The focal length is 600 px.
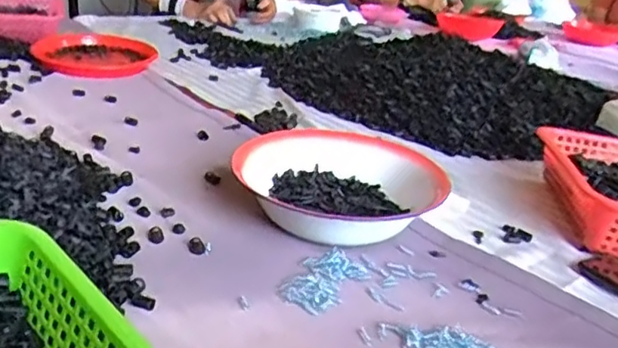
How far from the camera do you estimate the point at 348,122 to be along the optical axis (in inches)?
45.31

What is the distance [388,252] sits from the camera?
69.3 centimetres

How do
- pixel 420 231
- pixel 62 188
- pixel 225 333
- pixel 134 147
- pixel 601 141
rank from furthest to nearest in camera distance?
pixel 601 141, pixel 134 147, pixel 420 231, pixel 62 188, pixel 225 333

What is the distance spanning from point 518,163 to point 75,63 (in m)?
0.972

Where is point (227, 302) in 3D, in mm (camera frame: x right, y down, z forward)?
(-77, 122, 566)

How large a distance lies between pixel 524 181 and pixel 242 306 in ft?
2.180

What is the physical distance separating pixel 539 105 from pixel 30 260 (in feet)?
3.964

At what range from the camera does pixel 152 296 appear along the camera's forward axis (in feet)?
1.802

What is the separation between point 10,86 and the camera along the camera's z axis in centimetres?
116.4

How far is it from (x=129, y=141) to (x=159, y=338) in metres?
0.481

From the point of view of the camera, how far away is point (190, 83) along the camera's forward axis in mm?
1329

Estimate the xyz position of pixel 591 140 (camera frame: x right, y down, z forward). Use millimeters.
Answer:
(499, -59, 1050)

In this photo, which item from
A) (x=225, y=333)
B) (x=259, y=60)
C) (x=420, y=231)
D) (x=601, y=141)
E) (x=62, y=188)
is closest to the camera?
(x=225, y=333)

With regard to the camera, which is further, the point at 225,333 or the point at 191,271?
the point at 191,271

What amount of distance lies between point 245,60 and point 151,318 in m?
1.109

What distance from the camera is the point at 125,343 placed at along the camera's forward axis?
36.8cm

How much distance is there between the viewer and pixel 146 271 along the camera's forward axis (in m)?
0.586

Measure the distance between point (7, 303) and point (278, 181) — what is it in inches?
16.32

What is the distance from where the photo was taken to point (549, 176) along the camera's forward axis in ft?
3.084

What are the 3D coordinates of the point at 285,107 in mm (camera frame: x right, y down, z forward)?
(-46, -132, 1178)

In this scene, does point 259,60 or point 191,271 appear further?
point 259,60

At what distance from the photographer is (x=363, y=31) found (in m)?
2.437

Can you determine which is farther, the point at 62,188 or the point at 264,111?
the point at 264,111
